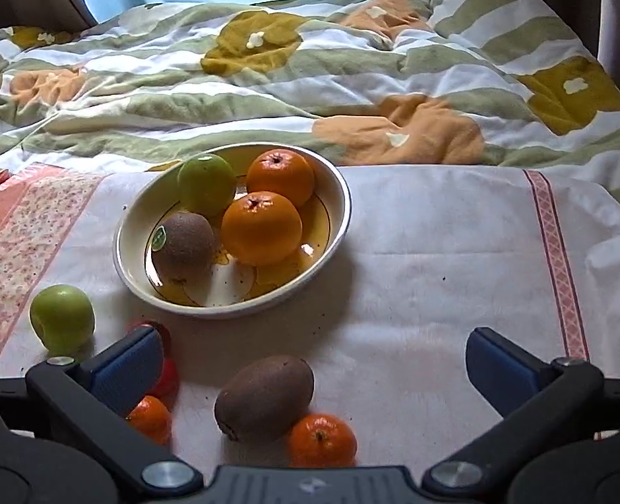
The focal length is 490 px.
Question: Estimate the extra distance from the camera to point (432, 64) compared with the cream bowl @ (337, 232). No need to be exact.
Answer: Looks like 50 cm.

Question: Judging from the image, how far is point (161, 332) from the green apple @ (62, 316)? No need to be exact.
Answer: roughly 8 cm

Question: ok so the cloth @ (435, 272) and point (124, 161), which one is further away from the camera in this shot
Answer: The farther one is point (124, 161).

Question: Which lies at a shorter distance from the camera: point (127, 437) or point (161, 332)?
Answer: Going with point (127, 437).

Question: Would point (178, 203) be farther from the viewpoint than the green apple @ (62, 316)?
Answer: yes

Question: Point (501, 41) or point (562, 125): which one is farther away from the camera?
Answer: The more distant is point (501, 41).

